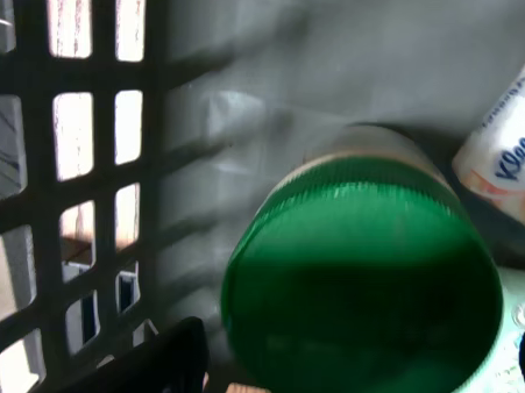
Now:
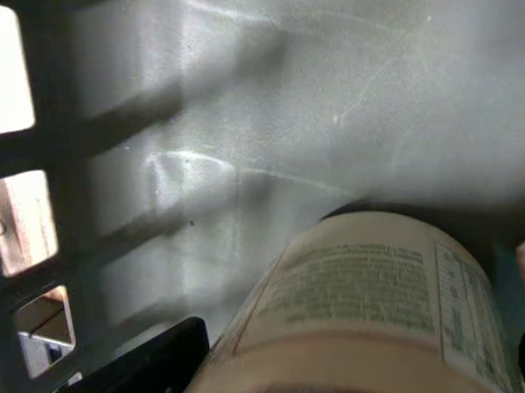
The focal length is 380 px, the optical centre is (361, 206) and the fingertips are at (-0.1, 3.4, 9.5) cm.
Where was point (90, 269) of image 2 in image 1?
[154, 178]
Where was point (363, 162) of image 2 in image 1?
[356, 97]
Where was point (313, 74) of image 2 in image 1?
[323, 39]
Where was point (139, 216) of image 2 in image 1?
[191, 141]
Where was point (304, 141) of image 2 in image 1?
[316, 83]
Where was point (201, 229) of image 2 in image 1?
[236, 150]
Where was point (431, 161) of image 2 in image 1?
[399, 95]
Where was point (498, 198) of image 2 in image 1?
[440, 123]
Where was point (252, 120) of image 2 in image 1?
[281, 69]
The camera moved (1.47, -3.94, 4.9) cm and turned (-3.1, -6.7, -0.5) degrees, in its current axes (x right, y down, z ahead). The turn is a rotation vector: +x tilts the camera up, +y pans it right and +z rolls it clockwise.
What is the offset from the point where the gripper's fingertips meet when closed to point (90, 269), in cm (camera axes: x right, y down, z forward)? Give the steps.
Match in image 1: (154, 178)
Lens distortion: small
Without the rotation = (154, 178) rotated by (3.1, 6.7, 0.5) degrees = (208, 158)
Parallax in x = 208 - 90 = 118 px
Pixels from centre = 208 - 361 = -153 px
Depth = (focal length · move right - pixels from centre · move ahead) / parallax = (380 · 1.47 - (-153) · 4.9) / 118 = (558.6 - (-749.7)) / 118 = 1308.3 / 118 = 11.1 cm
Right of the camera = (x - centre x) · depth / focal length = (90 - 361) · 11.1 / 380 = -7.9 cm
Down from the camera = (y - centre y) · depth / focal length = (269 - 206) · 11.1 / 380 = 1.8 cm
Offset = (right, down, depth) - fingertips = (-7.9, 1.8, 11.1) - (-0.1, 3.4, 9.5) = (-7.8, -1.6, 1.6) cm
Between the fingers? no
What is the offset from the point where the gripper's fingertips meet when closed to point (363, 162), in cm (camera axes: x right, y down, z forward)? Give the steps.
Match in image 1: (356, 97)
Lens distortion: small
Without the rotation = (356, 97) rotated by (3.1, 6.7, 0.5) degrees = (402, 74)
Parallax in y = 74 - 162 = -88 px
Pixels from centre = 74 - 206 = -132 px
Depth = (focal length · move down - pixels from centre · move ahead) / parallax = (380 · (-3.94) - (-132) · 4.9) / (-88) = (-1497.2 - (-646.8)) / (-88) = -850.4 / (-88) = 9.7 cm
Right of the camera = (x - centre x) · depth / focal length = (363 - 361) · 9.7 / 380 = 0.1 cm
Down from the camera = (y - centre y) · depth / focal length = (162 - 206) · 9.7 / 380 = -1.1 cm
Offset = (right, down, depth) - fingertips = (0.1, -1.1, 9.7) - (-0.1, 3.4, 9.5) = (0.2, -4.5, 0.2) cm
Between the fingers? no
